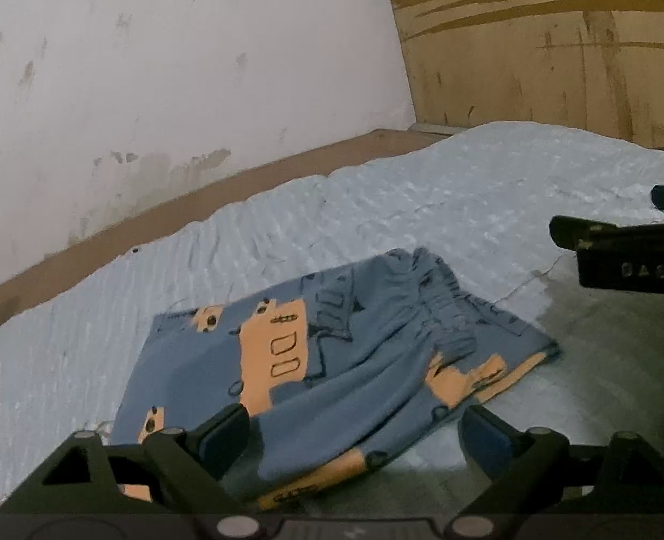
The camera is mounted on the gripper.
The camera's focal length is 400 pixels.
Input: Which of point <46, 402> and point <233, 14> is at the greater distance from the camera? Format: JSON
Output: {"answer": "point <233, 14>"}
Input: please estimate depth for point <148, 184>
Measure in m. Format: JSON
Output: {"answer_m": 1.33}
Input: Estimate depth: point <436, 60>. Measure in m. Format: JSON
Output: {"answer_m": 1.24}
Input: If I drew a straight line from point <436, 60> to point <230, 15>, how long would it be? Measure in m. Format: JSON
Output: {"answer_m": 0.75}
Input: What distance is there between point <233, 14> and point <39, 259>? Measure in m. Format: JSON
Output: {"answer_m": 1.16}
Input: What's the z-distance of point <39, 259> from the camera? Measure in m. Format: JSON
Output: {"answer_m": 1.26}
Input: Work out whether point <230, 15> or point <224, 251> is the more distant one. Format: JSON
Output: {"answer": "point <230, 15>"}
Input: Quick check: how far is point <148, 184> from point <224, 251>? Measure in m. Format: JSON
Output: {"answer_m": 1.04}
